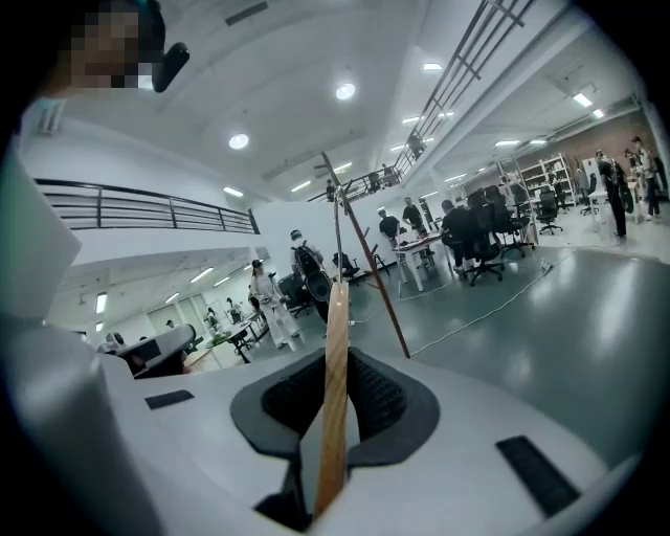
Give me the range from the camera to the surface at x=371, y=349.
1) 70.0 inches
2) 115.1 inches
1) 70.0 inches
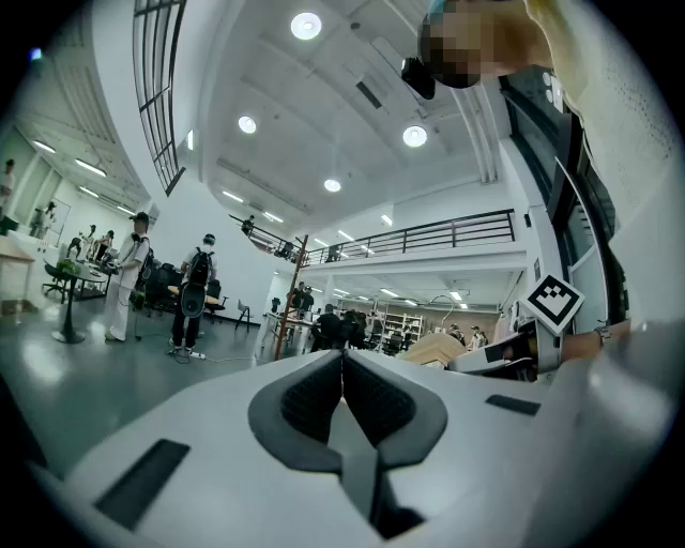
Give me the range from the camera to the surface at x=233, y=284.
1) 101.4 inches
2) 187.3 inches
2) 187.3 inches
